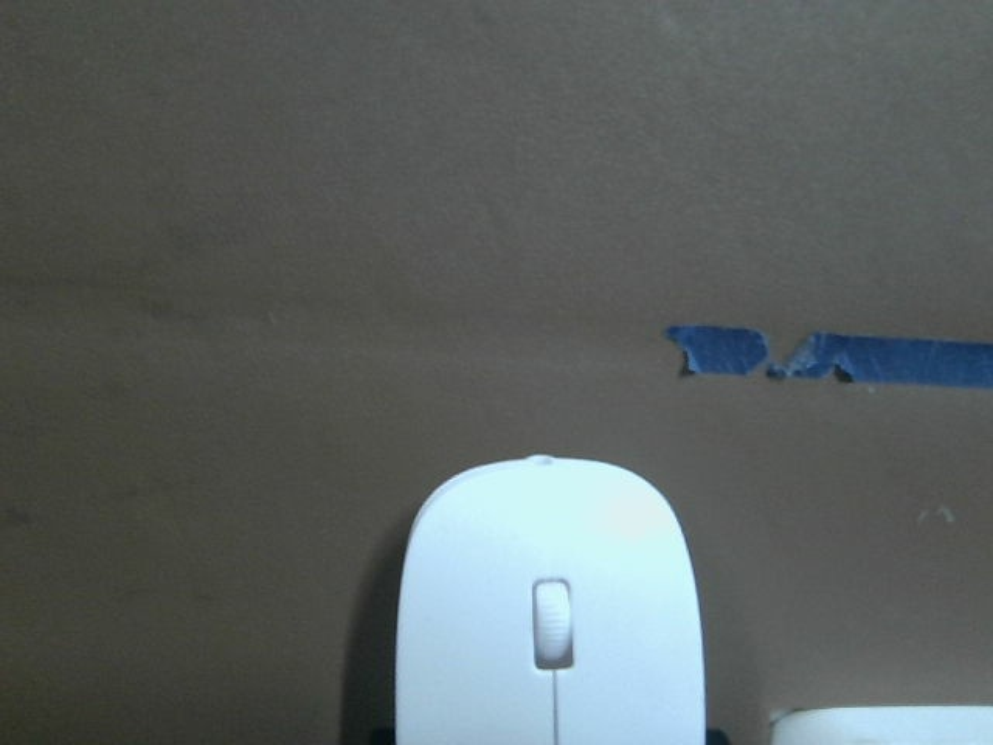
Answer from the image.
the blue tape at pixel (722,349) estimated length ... 0.7 inches
